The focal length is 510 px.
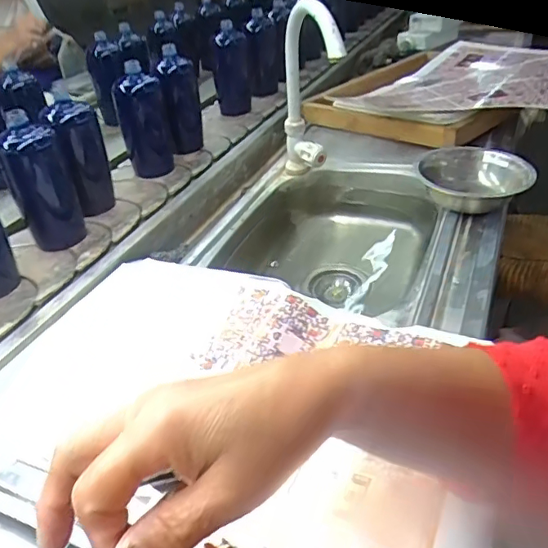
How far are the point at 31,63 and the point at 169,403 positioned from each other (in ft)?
5.646

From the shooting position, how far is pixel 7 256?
674mm

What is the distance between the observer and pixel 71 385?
21.27 inches

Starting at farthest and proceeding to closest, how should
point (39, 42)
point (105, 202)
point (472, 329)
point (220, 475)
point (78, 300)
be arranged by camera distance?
1. point (39, 42)
2. point (105, 202)
3. point (78, 300)
4. point (472, 329)
5. point (220, 475)

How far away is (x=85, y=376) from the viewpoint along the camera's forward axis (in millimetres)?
547

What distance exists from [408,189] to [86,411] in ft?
2.107

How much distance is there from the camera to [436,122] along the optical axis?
91.2 centimetres

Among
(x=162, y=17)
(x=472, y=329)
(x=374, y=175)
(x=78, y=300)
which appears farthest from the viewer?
(x=162, y=17)

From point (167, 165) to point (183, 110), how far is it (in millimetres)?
117

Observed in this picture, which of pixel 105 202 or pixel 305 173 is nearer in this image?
pixel 105 202

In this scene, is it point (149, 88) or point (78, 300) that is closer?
point (78, 300)

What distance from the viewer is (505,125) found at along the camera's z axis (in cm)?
96.3

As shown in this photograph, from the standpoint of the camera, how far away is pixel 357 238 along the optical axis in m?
0.910

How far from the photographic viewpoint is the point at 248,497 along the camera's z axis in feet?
0.669

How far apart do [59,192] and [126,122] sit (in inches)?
8.90

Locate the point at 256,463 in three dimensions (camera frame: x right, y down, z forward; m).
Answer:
(-0.007, 0.076, 0.205)

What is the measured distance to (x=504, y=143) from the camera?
1.022 m

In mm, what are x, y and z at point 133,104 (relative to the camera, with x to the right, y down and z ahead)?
(-242, -291, 891)

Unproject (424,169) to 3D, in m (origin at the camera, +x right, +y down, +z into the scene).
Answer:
(0.240, -0.167, 0.824)

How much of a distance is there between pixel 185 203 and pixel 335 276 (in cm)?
26.4

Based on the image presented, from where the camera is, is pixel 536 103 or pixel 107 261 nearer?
pixel 107 261

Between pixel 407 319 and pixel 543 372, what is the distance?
27.8cm

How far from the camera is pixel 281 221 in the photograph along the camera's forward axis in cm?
92.0
